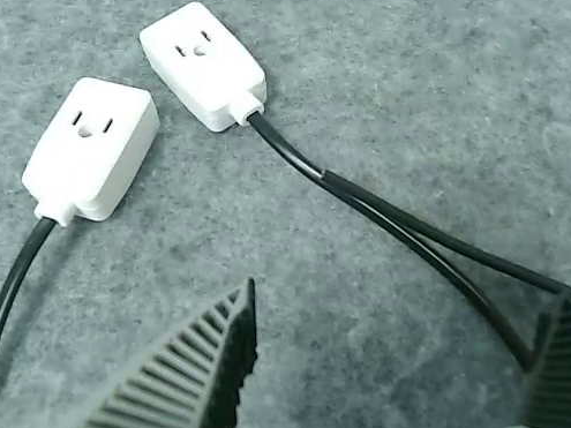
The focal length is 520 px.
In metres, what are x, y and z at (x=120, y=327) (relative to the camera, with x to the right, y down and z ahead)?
(-0.050, 0.034, 0.161)

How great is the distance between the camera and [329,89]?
19.0 cm

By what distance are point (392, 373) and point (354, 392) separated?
0.013 m

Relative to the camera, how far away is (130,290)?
0.542 feet

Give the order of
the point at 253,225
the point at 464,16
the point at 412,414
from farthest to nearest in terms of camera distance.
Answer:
the point at 464,16 → the point at 253,225 → the point at 412,414

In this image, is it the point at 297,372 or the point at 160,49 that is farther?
the point at 160,49

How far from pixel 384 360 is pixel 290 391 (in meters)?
0.029

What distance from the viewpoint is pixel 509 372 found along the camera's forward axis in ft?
0.499

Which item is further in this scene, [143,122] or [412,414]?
[143,122]

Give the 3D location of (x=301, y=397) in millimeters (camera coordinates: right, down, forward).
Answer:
(5, 53, 151)

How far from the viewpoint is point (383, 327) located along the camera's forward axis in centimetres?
15.8

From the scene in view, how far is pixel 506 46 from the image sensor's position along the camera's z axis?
195mm

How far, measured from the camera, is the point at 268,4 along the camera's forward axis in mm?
207

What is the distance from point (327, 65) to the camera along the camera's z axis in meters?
0.195

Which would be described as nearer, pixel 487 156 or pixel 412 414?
pixel 412 414

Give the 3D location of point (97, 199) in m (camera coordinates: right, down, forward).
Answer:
(-0.057, -0.005, 0.162)

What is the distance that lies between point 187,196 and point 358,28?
3.69 inches

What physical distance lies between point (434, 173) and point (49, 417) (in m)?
0.140

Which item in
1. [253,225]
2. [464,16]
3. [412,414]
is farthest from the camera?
[464,16]

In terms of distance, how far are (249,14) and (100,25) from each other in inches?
2.28

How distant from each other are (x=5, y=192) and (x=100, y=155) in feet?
0.135

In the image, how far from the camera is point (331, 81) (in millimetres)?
192

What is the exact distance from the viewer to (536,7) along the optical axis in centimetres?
20.1
